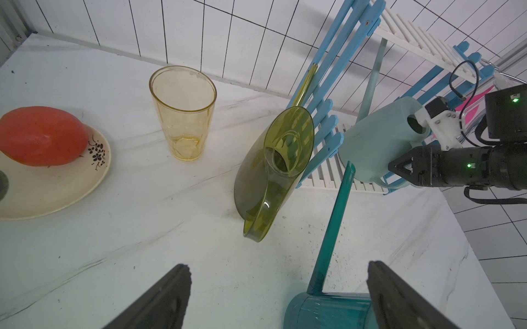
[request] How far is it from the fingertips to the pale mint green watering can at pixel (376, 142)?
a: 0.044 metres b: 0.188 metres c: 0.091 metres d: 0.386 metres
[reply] d
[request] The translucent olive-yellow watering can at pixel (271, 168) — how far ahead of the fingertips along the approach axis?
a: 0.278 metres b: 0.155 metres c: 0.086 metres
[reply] b
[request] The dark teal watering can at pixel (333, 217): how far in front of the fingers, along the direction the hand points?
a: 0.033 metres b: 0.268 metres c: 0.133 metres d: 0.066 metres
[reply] c
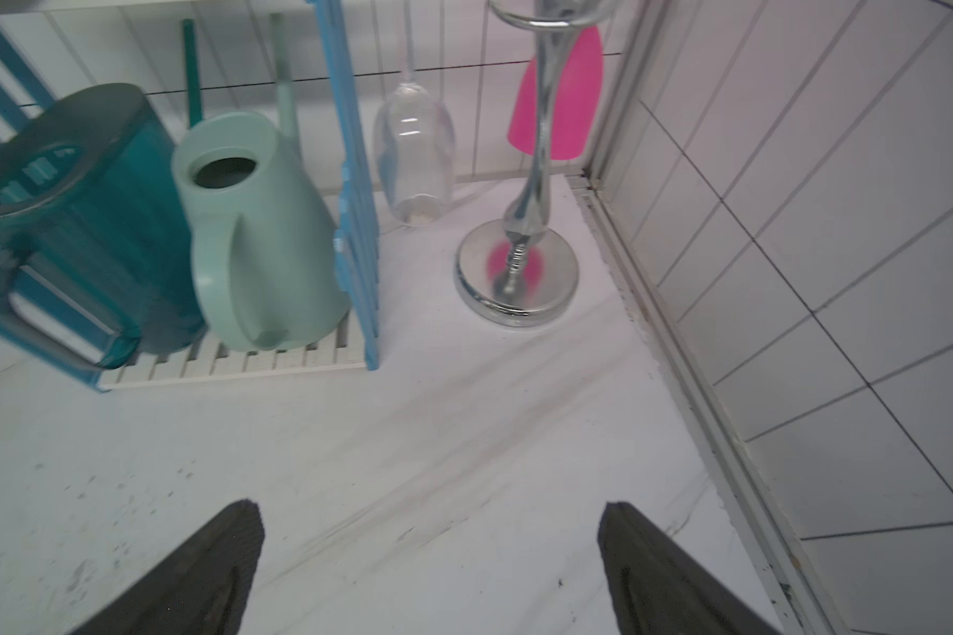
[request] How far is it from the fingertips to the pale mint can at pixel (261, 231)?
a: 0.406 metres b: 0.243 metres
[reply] b
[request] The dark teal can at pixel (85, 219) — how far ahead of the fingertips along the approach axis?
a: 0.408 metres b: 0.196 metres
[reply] b
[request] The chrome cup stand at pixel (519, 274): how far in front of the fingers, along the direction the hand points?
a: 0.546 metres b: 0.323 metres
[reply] b
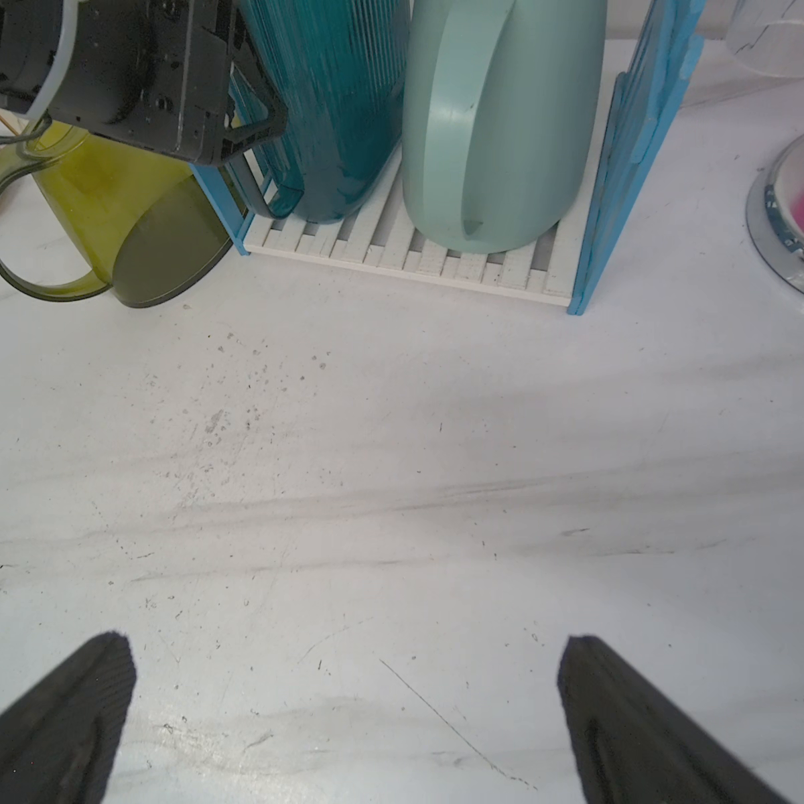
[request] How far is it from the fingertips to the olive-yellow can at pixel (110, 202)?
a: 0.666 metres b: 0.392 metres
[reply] b
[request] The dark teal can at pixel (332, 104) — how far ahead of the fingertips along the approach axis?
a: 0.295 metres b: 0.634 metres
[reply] a
